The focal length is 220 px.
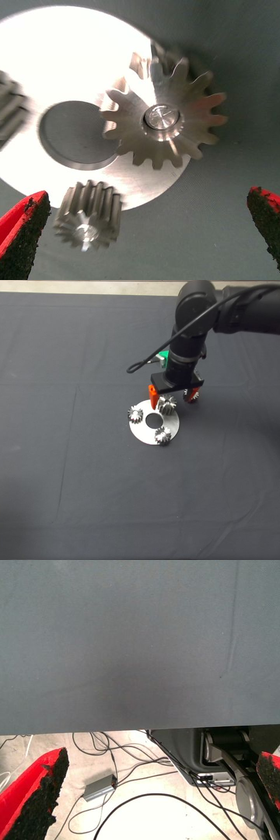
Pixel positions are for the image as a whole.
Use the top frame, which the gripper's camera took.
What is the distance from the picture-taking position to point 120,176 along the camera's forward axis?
0.494 feet

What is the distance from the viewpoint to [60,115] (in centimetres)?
13.1

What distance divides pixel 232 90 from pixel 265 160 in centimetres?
5.9

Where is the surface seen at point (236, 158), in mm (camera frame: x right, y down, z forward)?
(64, 12, 151)

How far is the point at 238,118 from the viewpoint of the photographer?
135 millimetres

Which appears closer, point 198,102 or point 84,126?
point 198,102

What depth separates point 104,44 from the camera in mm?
105

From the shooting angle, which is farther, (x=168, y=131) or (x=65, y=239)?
(x=65, y=239)

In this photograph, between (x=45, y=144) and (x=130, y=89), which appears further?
(x=45, y=144)

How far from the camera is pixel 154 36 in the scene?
10.8 centimetres

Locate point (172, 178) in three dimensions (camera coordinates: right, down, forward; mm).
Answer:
(22, 26, 153)

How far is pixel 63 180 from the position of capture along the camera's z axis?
0.153 meters

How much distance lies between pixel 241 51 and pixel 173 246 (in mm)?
169

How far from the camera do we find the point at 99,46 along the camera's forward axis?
105 millimetres

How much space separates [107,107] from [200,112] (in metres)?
0.038

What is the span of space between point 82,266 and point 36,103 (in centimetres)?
18.0

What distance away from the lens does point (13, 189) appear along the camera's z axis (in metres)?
0.165
